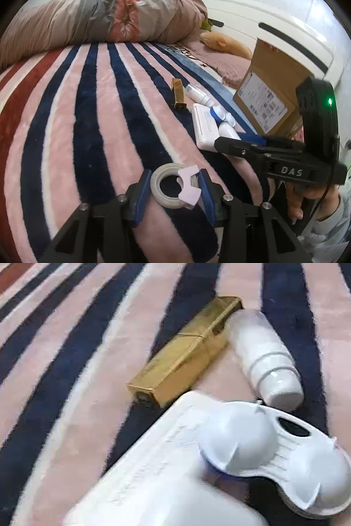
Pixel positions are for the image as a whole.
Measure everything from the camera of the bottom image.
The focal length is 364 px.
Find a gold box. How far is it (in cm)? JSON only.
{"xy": [191, 349], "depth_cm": 18.4}
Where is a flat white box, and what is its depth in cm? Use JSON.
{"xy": [138, 467], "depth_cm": 13.9}
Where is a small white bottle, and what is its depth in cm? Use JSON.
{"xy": [268, 361], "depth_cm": 15.6}
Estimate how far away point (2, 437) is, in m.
0.198
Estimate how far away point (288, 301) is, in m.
0.215
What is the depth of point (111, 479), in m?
0.138
